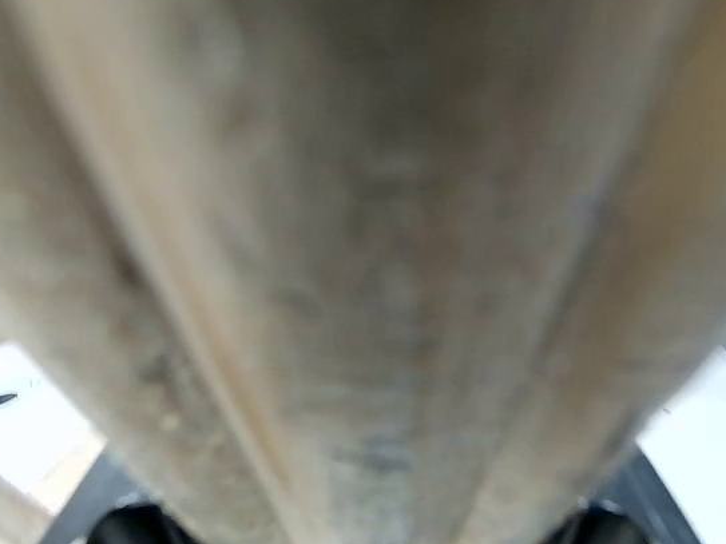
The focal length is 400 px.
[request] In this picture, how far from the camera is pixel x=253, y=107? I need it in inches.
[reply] 1.5 in
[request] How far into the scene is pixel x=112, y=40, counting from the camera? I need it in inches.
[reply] 1.5 in
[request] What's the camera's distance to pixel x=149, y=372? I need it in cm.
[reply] 4.6 cm
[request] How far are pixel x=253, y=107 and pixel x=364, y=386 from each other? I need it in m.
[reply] 0.030 m
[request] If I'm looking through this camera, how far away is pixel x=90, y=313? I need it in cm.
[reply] 4.4 cm
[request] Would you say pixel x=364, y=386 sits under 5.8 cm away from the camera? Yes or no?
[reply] yes
